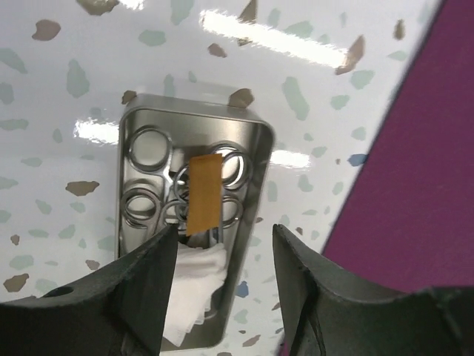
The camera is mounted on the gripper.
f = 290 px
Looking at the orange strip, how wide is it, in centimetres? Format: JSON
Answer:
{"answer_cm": 2.0}
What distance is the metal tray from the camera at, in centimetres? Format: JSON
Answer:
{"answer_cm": 18.4}
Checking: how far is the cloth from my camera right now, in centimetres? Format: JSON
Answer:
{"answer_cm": 20.7}
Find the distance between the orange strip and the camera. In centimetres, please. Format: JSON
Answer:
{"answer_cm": 17.4}
